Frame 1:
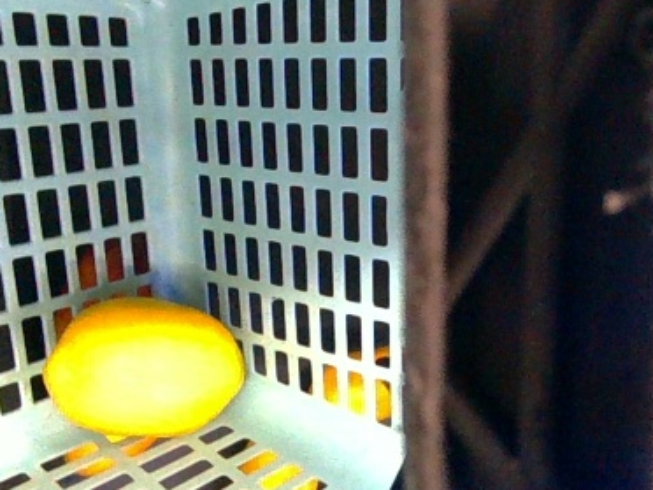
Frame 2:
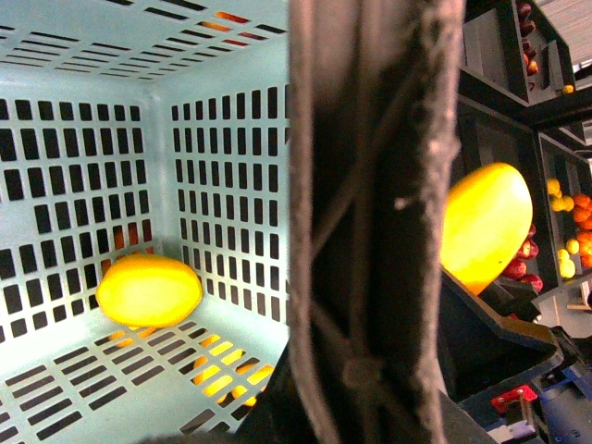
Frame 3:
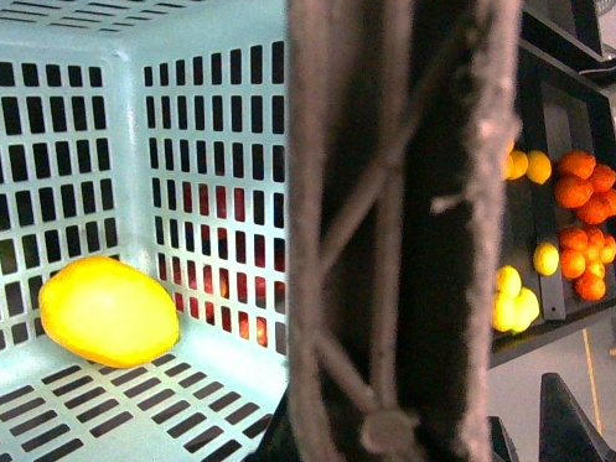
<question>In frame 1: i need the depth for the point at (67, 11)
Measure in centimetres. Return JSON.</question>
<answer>{"value_cm": 30.4}</answer>
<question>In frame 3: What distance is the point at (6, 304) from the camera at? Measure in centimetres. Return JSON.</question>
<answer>{"value_cm": 28.4}</answer>
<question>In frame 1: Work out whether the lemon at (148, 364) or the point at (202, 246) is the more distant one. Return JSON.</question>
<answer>{"value": "point at (202, 246)"}</answer>
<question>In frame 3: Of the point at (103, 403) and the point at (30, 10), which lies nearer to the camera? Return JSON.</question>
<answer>{"value": "point at (30, 10)"}</answer>
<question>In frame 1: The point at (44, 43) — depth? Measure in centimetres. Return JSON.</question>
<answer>{"value_cm": 30.0}</answer>
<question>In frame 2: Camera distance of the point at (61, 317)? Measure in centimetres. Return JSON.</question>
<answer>{"value_cm": 29.1}</answer>
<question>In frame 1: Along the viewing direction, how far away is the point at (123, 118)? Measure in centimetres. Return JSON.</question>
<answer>{"value_cm": 32.6}</answer>
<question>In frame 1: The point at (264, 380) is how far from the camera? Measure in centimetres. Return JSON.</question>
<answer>{"value_cm": 32.9}</answer>
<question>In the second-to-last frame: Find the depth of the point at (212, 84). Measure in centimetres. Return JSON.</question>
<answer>{"value_cm": 27.6}</answer>
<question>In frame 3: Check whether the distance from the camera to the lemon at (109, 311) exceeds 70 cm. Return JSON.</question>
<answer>{"value": false}</answer>
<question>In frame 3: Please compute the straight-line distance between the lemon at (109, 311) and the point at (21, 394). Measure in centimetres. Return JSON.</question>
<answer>{"value_cm": 6.7}</answer>
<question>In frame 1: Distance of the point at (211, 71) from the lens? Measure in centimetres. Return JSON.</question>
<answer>{"value_cm": 30.7}</answer>
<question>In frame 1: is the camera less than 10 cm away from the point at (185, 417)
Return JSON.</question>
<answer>{"value": false}</answer>
